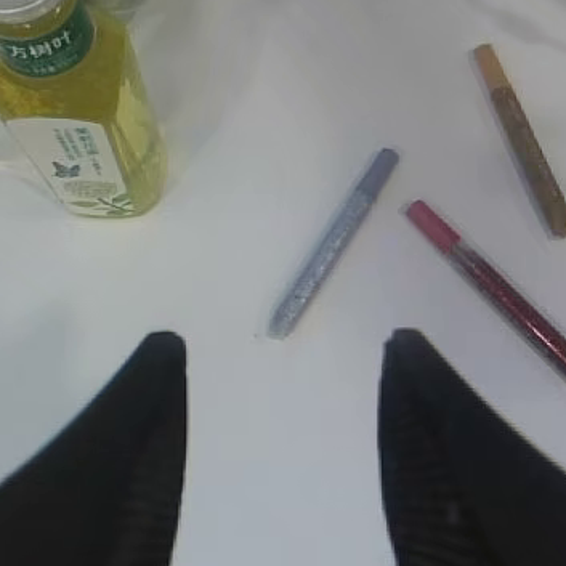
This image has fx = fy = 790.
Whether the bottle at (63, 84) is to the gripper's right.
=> No.
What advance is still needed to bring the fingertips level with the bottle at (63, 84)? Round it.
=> Looks like 9in.
